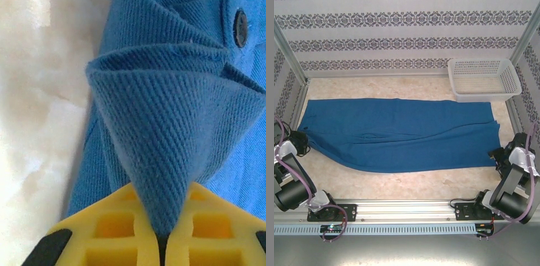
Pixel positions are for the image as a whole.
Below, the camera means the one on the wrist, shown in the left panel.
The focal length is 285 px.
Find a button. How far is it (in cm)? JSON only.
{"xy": [239, 28], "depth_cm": 15.4}
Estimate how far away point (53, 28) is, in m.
0.120
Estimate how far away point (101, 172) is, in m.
0.133
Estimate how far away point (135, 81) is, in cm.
6.8
